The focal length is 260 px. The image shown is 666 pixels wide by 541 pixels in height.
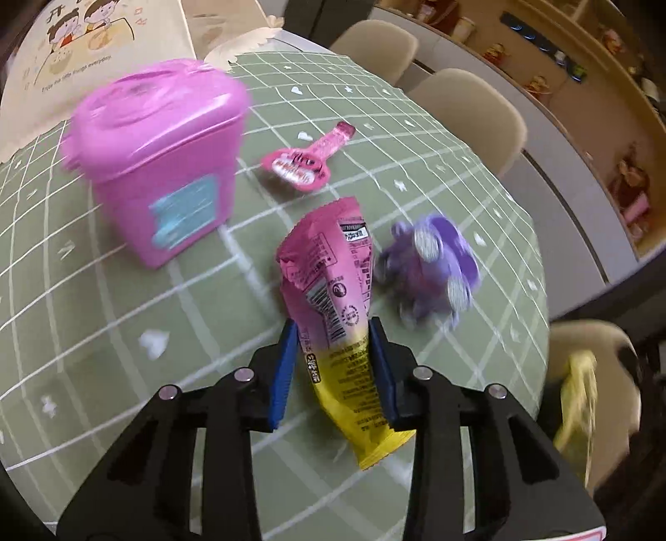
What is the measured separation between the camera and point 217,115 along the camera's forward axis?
8.0 cm

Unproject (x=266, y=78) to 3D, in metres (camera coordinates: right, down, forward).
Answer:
(-0.089, -0.262, 0.278)

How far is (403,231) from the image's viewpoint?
0.159 meters

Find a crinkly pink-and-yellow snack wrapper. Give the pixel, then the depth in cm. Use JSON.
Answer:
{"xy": [333, 316], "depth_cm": 11.0}

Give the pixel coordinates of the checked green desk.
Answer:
(104, 300)

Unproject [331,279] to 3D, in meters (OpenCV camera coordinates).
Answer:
(0.001, 0.006, 0.115)

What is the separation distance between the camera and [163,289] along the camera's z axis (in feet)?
0.411

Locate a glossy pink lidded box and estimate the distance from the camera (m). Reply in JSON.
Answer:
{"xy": [162, 175], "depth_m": 0.079}

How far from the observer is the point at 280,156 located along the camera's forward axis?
0.182 meters

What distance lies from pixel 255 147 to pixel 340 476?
253mm

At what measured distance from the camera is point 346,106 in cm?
29.3

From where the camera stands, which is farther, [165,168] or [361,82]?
[361,82]

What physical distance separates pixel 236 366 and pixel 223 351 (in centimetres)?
1.1

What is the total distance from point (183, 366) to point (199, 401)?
58 millimetres

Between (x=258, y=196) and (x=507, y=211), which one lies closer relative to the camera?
(x=258, y=196)

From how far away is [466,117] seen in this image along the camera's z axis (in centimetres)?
61.2

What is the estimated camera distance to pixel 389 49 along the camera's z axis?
71.7 centimetres

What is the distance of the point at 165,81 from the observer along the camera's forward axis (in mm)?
71

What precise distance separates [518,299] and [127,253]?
1.181 feet

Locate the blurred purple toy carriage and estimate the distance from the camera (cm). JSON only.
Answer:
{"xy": [429, 271], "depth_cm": 14.3}

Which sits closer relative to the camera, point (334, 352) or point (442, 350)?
point (334, 352)
